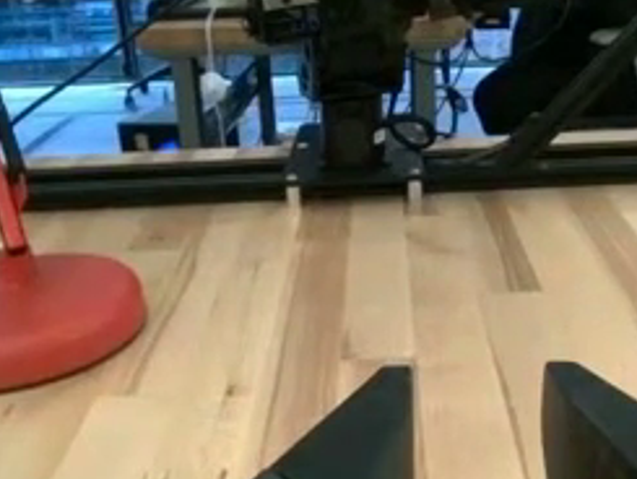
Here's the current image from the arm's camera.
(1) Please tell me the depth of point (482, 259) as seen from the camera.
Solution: Approx. 610 millimeters.
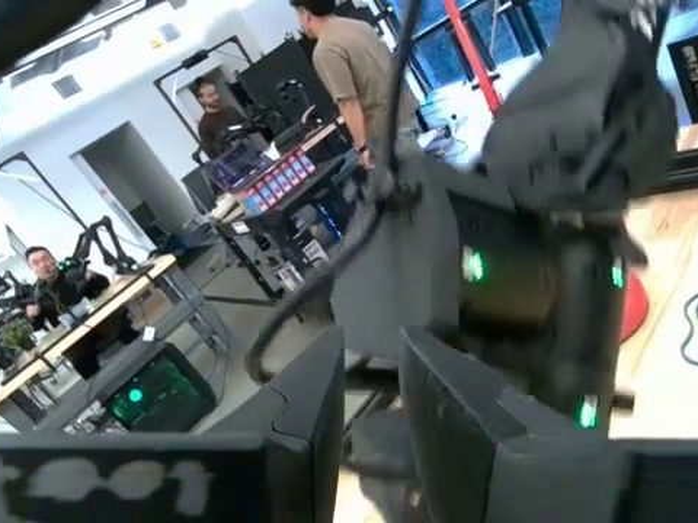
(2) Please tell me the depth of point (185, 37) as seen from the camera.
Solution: Approx. 4793 millimeters.
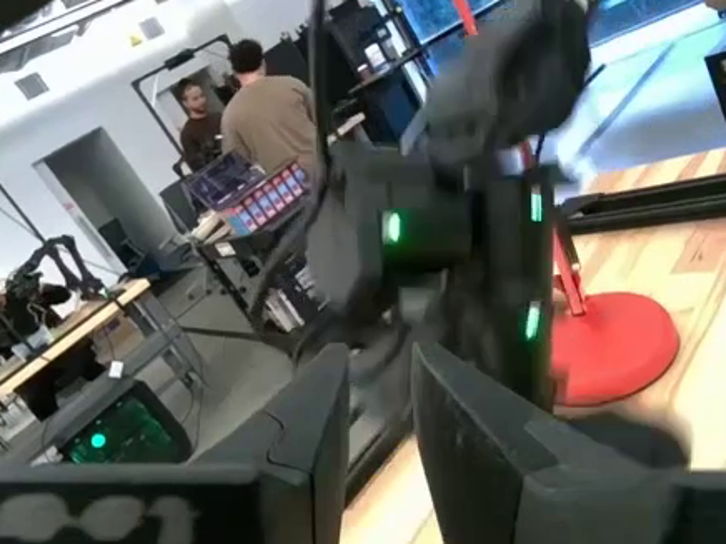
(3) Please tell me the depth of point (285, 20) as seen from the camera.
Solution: Approx. 5093 millimeters.
